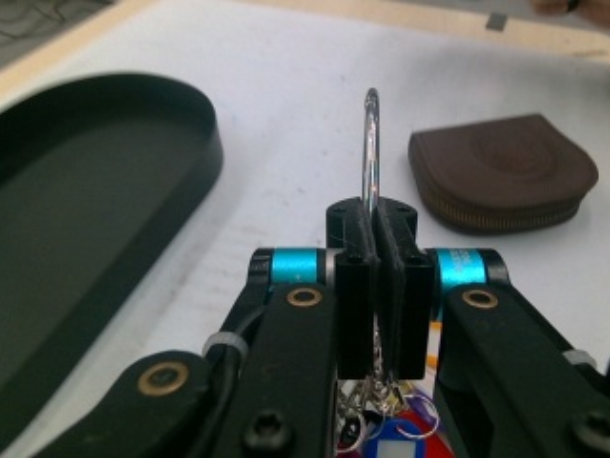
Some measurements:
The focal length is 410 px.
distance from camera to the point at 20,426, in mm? roughly 182 mm
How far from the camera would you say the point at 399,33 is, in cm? roughly 43 cm
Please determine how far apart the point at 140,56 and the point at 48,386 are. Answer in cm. roughly 32 cm
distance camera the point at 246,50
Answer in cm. roughly 41 cm
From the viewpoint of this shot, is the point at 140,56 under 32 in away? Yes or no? yes
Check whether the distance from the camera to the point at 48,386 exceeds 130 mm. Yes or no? yes
